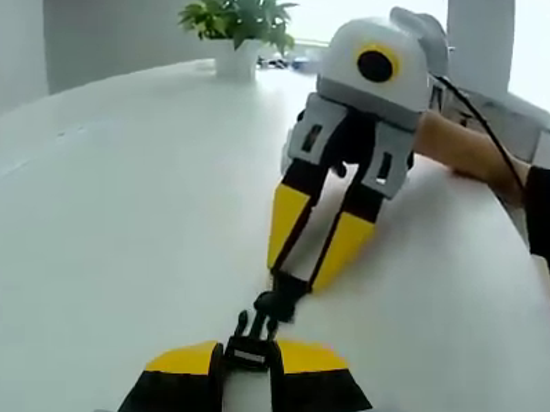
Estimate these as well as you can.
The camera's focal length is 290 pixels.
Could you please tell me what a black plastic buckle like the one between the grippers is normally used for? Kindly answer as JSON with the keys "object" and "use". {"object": "black plastic buckle", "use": "joining straps or webbing together, such as on a bag or belt"}
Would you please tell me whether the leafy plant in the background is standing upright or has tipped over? The plant is standing upright in its pot.
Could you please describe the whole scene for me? Two grippers with yellow and black fingers meet over a white table, with small black plastic buckle pieces between them. A person's arm reaches in from the right behind the grey and white gripper. A green plant in a white pot stands towards the back, with bright light behind it.
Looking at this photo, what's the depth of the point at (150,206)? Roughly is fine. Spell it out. Twenty-two centimetres.
